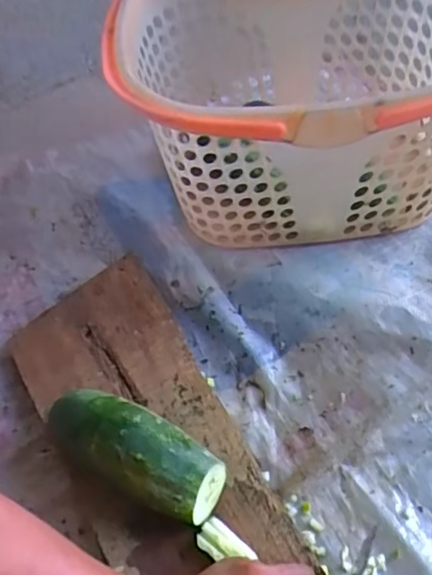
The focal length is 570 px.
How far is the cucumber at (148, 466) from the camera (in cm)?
49.2
